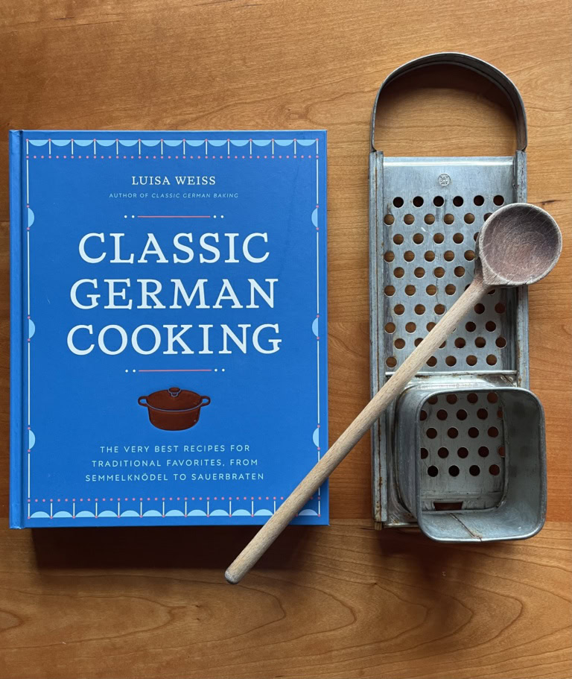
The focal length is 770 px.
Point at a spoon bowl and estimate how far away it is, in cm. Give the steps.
Position in the image: (518, 245)
Edges: (482, 278), (550, 216)
Span in the image = √((550 - 482)² + (278 - 216)²) = 92 px
Real span ≈ 6.0 cm
Depth = focal length × real span / span in the image = 770 × 6.0 / 92 = 50.2 cm
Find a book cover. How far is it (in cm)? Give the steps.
Position in the image: (167, 327)
Edges: (153, 524), (179, 133)
Span in the image = √((179 - 153)² + (524 - 133)²) = 392 px
Real span ≈ 25.8 cm
Depth = focal length × real span / span in the image = 770 × 25.8 / 392 = 50.7 cm
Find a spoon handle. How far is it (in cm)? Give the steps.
Position in the image: (354, 432)
Edges: (229, 580), (482, 280)
Span in the image = √((482 - 229)² + (580 - 280)²) = 392 px
Real span ≈ 24.9 cm
Depth = focal length × real span / span in the image = 770 × 24.9 / 392 = 48.9 cm
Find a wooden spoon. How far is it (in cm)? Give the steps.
Position in the image: (496, 265)
Edges: (228, 578), (544, 212)
Span in the image = √((544 - 228)² + (578 - 212)²) = 484 px
Real span ≈ 31.3 cm
Depth = focal length × real span / span in the image = 770 × 31.3 / 484 = 49.8 cm
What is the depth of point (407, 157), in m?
0.519
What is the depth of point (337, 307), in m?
0.526
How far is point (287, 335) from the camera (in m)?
0.511
